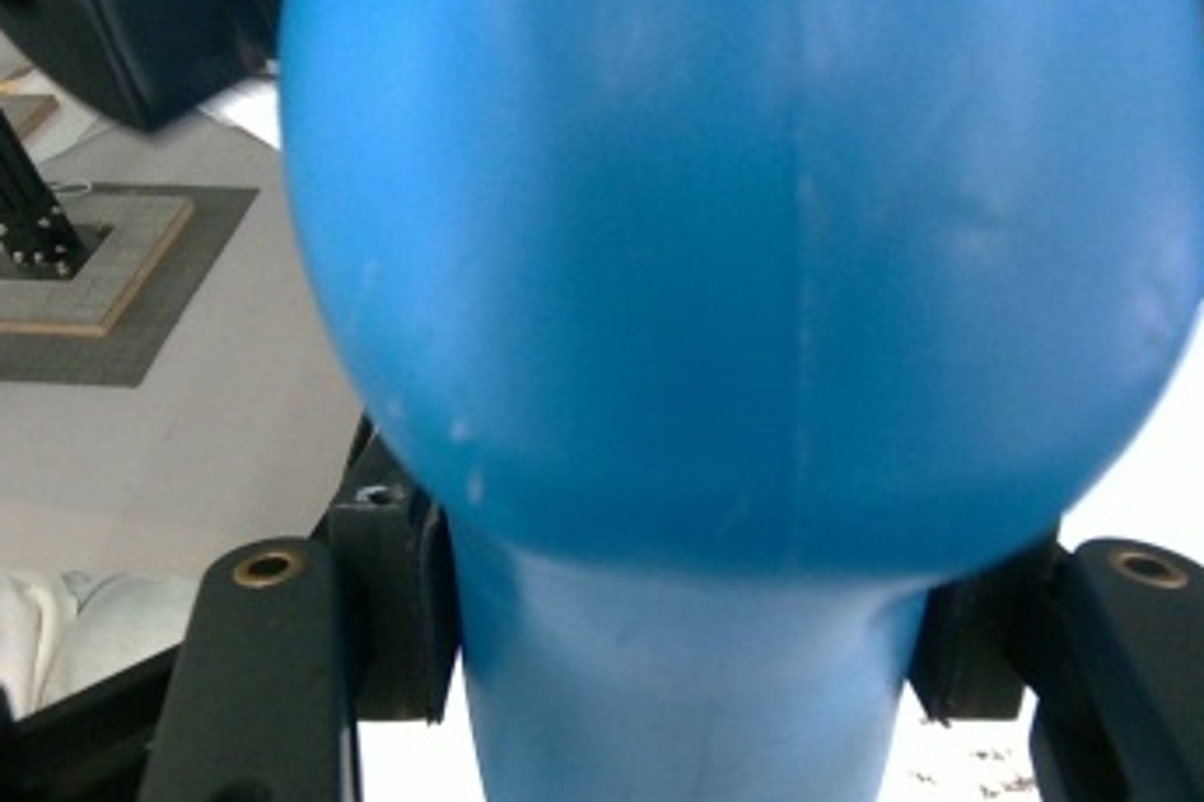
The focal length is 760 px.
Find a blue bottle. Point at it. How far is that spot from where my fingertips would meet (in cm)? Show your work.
Where the fingertips would meet: pixel (646, 432), depth ≈ 11.2 cm
Blue bottle: pixel (761, 229), depth ≈ 4.4 cm
Forward = object depth - fingertip depth = 4.4 - 11.2 = -6.8 cm
Right of the fingertips ≈ 0.1 cm
Down from the fingertips ≈ -1.6 cm
Total distance = √(forward² + right² + down²) = √((-6.8)² + 0.1² + (-1.6)²) = 7.0 cm
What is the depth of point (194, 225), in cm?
157.4
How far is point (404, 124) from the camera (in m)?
0.044
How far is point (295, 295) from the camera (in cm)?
142.6
